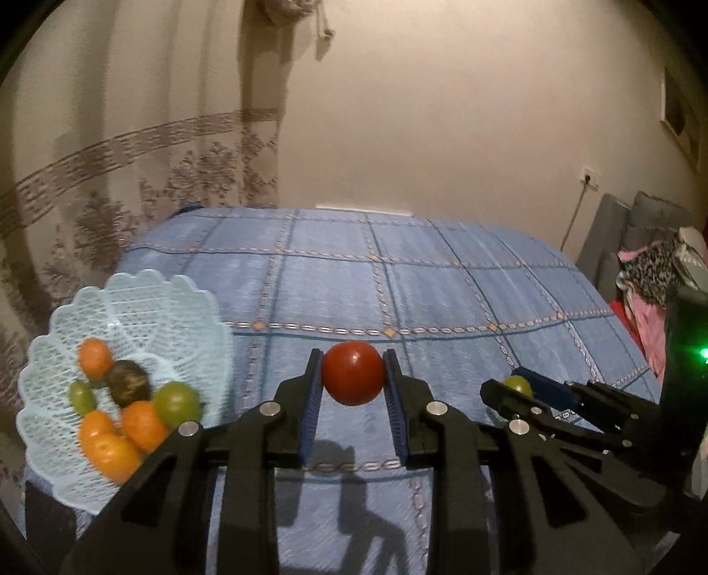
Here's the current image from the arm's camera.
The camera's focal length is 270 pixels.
Question: Based on this photo, what's the distance between the point at (x=270, y=220) and the point at (x=341, y=124), in centimeters?
Answer: 69.1 cm

Question: The point at (x=486, y=195) or the point at (x=270, y=220): which one is nearer the camera?
Answer: The point at (x=270, y=220)

Question: From where this photo was taken, how far away is the point at (x=341, y=124), in centimeters?
Answer: 88.4 cm

Question: I'd like the distance from the camera to the point at (x=482, y=194). (Unit: centimeters)
Answer: 103.4 cm

Question: Farther one, the point at (x=513, y=164) or the point at (x=252, y=102)?
Answer: The point at (x=513, y=164)

Question: depth of the point at (x=547, y=355)
(Unit: centimeters)
Answer: 24.7 cm

Question: What's the 3D distance the point at (x=547, y=355) to the point at (x=252, y=102), in centimeters?
Answer: 105.7 cm

